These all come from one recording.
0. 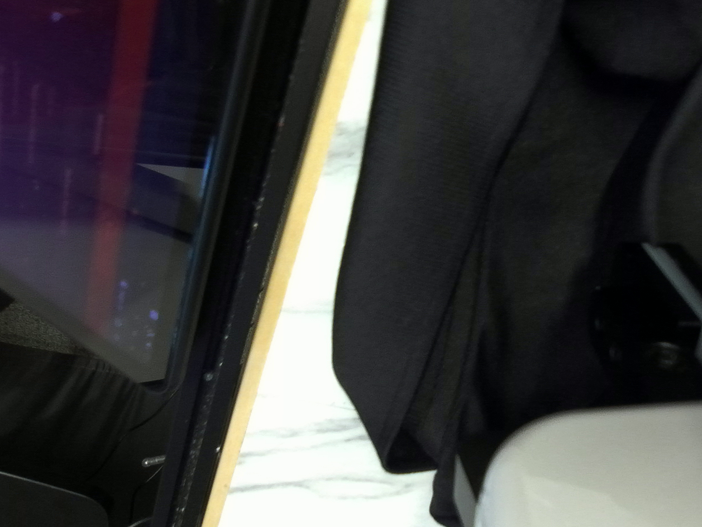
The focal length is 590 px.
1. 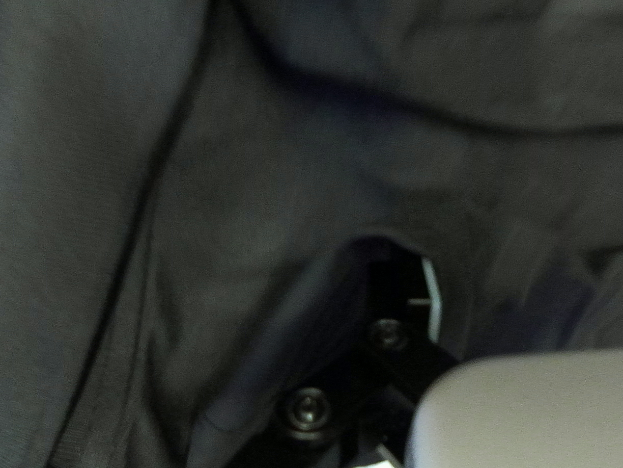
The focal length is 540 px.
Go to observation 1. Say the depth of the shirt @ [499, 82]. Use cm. 16.6 centimeters
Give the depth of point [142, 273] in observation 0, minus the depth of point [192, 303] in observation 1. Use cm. 3.3 centimeters
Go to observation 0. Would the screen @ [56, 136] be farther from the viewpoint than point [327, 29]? yes
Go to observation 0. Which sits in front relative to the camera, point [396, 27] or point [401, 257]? point [396, 27]
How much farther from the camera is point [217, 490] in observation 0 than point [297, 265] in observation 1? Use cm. 9.5 centimeters
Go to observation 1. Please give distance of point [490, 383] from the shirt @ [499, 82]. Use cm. 12.2 centimeters
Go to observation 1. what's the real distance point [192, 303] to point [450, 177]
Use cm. 9.1 centimeters
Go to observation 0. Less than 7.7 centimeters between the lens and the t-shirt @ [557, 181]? no
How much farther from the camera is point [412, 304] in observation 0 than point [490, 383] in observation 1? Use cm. 9.2 centimeters
